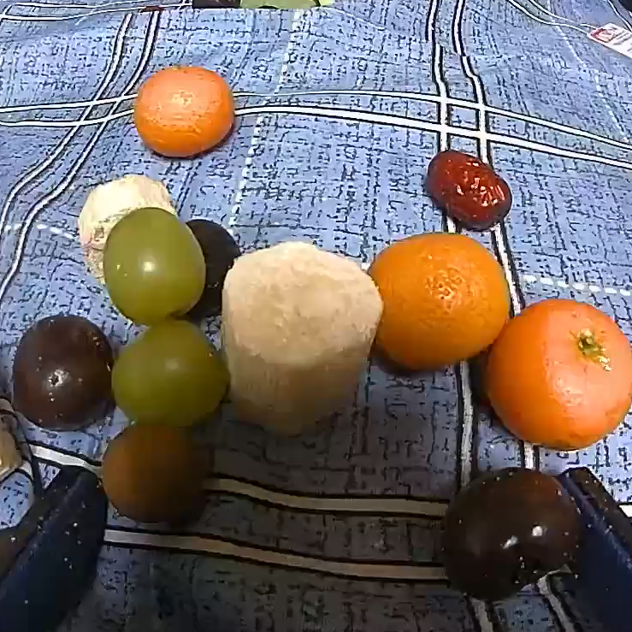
Q: For the red date to reach the dark round fruit located at 511,527, which vertical direction in the image does it need to move?
A: down
Q: With the dark round fruit located at 511,527 as the destination, does the red date travel closer to the camera or farther from the camera?
A: closer
Q: For grasp planning: is the width of the red date more than 0.05m? Answer yes or no.
A: no
Q: hey, quick one: which side does the red date need to scoot toward to be centred horizontally in the picture?
A: left
